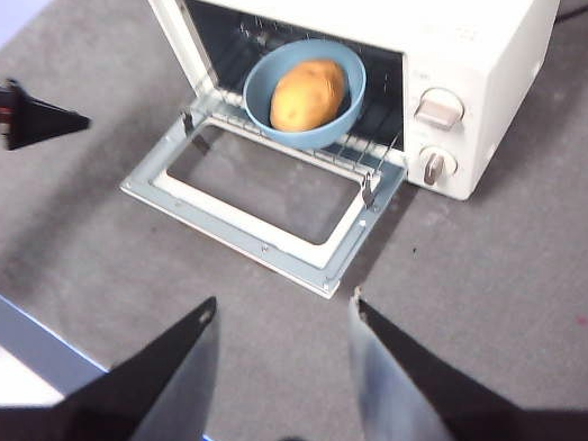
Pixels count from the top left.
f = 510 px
How far is the blue bowl at (x=306, y=93) away from the surface at (x=107, y=245)?
A) 19.2 inches
B) 12.0 inches
B) 12.0 inches
How far is the surface at (x=209, y=158) away from the surface at (x=559, y=84)?
A) 30.0 inches
B) 16.8 inches
B) 16.8 inches
How far is the surface at (x=362, y=21) away from the surface at (x=277, y=398)?
A) 3.0 inches
B) 6.3 inches
C) 13.4 inches
C) 13.4 inches
How far is the surface at (x=54, y=387) away from the surface at (x=361, y=217)?
A) 14.1 inches
B) 27.3 inches
C) 7.3 inches
A) 14.1 inches
Estimate how far from the lens the blue bowl at (x=306, y=93) is.
A) 173.4 inches
B) 18.7 inches
C) 39.3 inches
D) 82.5 inches
B) 18.7 inches
